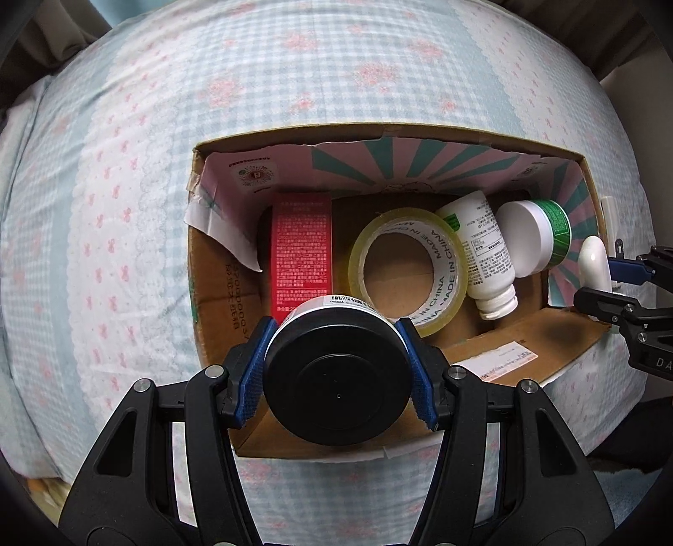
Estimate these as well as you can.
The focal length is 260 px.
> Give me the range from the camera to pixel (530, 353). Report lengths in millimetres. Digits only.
149
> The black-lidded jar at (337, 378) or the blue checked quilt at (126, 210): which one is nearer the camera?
black-lidded jar
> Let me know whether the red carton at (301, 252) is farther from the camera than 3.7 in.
yes
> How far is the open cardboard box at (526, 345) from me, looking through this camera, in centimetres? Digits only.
16.2
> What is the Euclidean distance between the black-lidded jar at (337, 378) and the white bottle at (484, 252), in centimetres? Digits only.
15.7
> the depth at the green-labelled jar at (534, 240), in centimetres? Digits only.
16.9
